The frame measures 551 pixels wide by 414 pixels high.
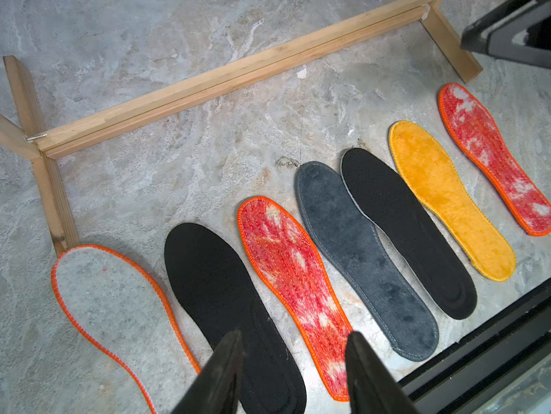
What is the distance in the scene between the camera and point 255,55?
0.32 m

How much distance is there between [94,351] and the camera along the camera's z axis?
0.848 feet

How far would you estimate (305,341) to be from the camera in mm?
255

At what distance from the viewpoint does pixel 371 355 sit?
0.245 ft

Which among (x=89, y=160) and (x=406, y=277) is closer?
(x=406, y=277)

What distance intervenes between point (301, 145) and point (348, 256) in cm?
15.3

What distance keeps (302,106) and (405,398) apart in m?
0.33

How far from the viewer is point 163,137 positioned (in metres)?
0.32

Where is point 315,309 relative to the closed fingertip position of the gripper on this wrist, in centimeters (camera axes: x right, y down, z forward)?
(4.0, 5.9, 16.9)

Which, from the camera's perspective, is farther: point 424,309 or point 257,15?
point 257,15

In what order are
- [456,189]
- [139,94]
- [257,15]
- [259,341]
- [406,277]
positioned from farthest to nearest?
[257,15]
[139,94]
[456,189]
[406,277]
[259,341]

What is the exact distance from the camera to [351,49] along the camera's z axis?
0.36 metres

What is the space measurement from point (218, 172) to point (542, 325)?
1.472 ft

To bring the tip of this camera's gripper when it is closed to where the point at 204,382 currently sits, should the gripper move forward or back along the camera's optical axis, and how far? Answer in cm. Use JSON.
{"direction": "back", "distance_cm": 2.5}

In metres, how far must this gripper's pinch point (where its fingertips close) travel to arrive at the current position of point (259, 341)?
0.18

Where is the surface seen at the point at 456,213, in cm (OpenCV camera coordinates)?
(24.3, 0.8, 29.3)

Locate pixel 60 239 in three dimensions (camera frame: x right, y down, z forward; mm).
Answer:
(-239, 34, 275)

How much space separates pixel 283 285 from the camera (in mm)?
269

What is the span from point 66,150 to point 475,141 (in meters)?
0.55

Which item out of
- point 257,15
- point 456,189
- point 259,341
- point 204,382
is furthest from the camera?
point 257,15

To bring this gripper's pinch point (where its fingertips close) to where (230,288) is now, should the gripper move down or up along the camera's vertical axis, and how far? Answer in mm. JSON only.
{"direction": "down", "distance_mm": 36}

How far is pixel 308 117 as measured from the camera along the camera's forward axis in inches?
13.09

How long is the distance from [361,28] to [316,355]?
1.367 feet

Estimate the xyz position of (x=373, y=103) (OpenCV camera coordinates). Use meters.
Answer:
(0.148, -0.145, 0.340)

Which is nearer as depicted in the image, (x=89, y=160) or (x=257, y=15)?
(x=89, y=160)

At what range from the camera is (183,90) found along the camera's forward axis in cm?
30.6

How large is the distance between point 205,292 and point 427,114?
1.278ft
